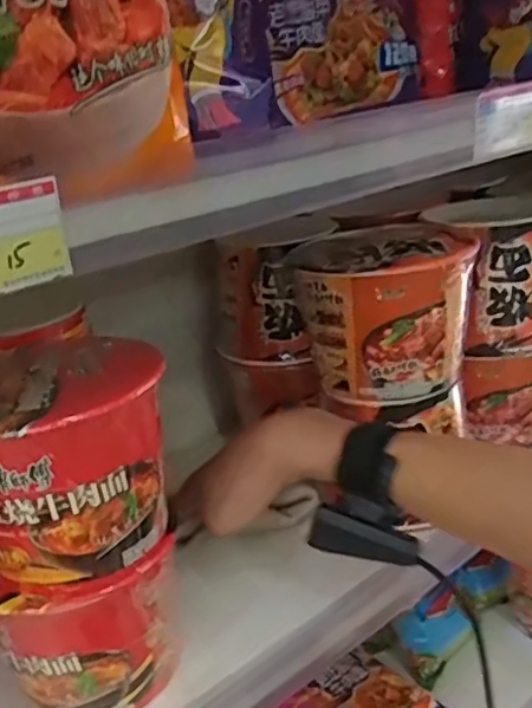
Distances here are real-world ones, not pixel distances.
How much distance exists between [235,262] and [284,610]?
30.2 centimetres

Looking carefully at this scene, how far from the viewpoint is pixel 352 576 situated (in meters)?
0.500

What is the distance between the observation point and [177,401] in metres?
0.722

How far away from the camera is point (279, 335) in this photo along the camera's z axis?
62.6cm

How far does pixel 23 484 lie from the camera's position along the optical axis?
0.323m

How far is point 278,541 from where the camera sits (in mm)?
535

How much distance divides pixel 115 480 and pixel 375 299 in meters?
0.235

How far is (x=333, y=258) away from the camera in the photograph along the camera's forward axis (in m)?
0.523

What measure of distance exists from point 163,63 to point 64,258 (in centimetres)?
9.8

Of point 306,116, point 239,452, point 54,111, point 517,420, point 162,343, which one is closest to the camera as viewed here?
point 54,111

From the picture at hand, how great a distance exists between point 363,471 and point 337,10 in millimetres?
379

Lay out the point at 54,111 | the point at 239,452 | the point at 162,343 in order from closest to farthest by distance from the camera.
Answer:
the point at 54,111 → the point at 239,452 → the point at 162,343

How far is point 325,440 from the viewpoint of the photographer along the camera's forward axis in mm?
433

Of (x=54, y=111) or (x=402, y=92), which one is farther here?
(x=402, y=92)

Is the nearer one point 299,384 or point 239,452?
point 239,452

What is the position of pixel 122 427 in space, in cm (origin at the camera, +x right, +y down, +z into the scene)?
(-7.8, 4.0, 36.6)

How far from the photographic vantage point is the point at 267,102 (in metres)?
0.442

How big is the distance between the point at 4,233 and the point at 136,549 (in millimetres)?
187

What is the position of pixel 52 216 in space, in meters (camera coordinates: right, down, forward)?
(-0.086, -0.055, 0.276)

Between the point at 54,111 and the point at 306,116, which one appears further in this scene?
the point at 306,116

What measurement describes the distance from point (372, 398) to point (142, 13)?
32.4 centimetres

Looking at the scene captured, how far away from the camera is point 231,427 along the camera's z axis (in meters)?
0.733

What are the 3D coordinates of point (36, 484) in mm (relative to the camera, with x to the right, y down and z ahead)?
(-111, 63, 324)
